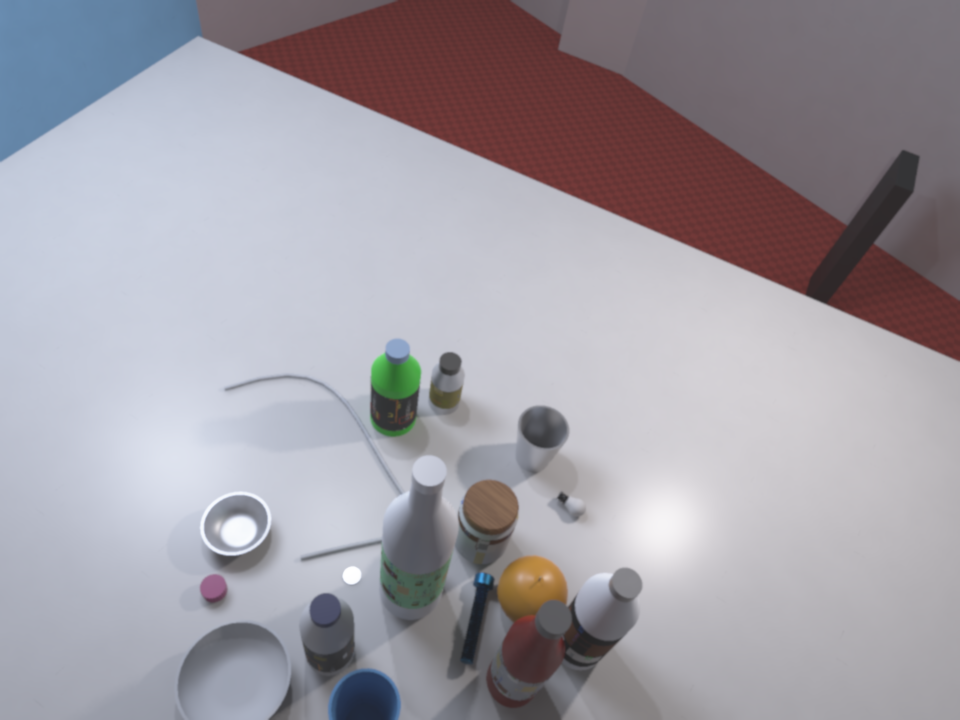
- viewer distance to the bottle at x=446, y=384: 972 millimeters
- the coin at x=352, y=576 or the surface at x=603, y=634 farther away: The coin at x=352, y=576
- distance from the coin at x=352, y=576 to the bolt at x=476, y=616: 156 millimeters
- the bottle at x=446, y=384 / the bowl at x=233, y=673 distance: 421 millimeters
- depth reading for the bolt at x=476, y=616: 848 millimeters
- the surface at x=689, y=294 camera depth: 1235 millimeters
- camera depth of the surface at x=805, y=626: 913 millimeters
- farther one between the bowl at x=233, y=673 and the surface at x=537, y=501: The surface at x=537, y=501
